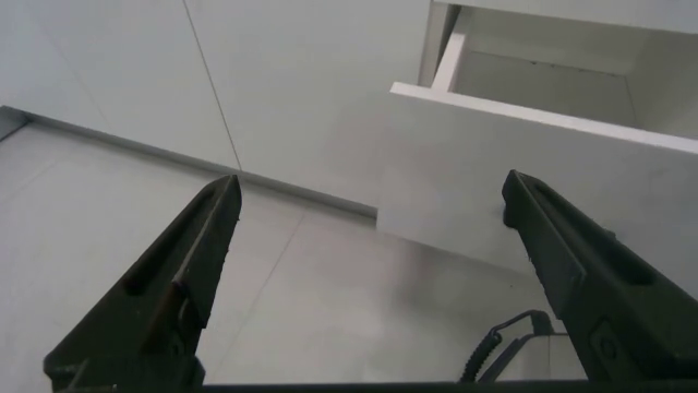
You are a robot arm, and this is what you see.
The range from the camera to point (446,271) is 72.6 centimetres.
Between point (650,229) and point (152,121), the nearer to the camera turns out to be point (650,229).
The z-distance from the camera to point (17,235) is 81.5 centimetres.
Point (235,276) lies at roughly 74.4 centimetres from the camera.
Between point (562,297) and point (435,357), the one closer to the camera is point (562,297).
